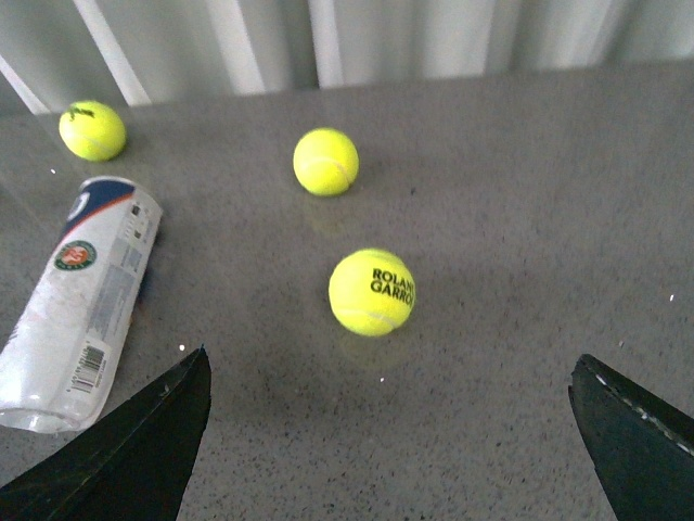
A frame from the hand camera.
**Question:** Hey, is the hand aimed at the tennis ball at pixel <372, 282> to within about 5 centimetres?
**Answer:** no

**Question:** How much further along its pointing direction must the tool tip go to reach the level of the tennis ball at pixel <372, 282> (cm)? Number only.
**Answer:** 20

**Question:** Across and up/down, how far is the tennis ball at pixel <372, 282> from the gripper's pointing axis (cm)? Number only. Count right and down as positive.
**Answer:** [1, 10]

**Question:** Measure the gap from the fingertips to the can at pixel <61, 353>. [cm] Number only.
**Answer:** 29

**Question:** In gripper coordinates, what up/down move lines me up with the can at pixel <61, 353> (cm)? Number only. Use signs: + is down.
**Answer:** 13

